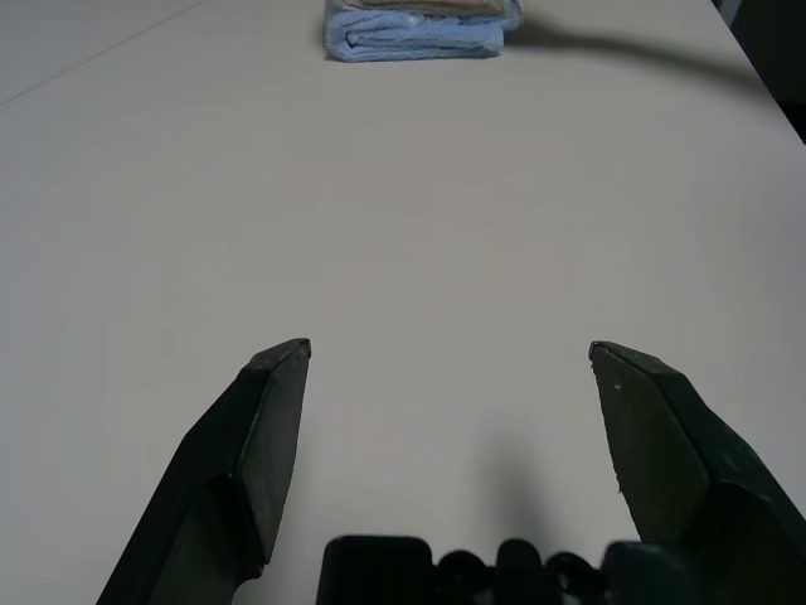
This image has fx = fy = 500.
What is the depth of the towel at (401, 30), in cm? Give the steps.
True size ~ 16.8 cm
Endpoints: (325, 31), (506, 30)
Size in pixels = sqrt((506 - 325)**2 + (31 - 30)**2) = 181 px
Distance from the camera = focal length * true size / size in pixels = 500 * 16.8 / 181 = 46.4 cm
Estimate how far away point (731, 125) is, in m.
0.34
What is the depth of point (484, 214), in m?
0.27
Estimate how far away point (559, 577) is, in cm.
6.1
